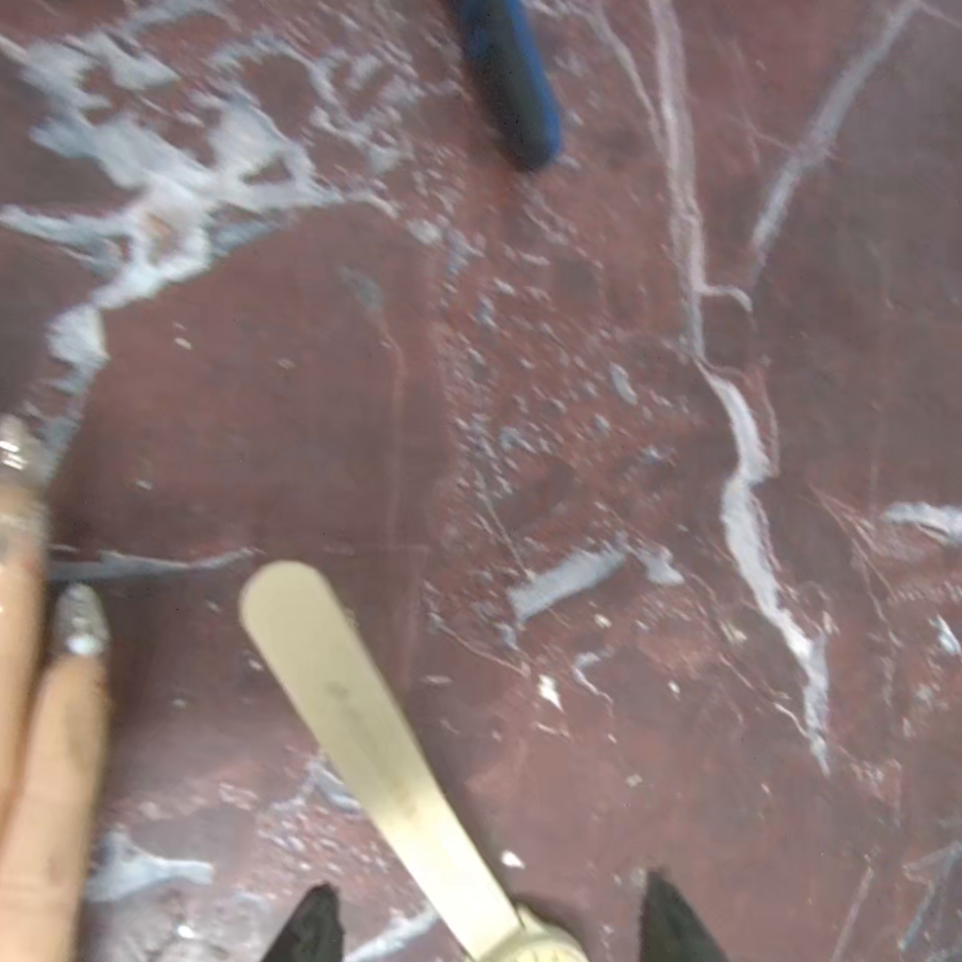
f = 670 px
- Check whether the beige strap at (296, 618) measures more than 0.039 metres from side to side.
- Nope.
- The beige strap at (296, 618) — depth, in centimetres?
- 15.1 centimetres.
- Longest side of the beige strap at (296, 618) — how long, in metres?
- 0.104 metres.
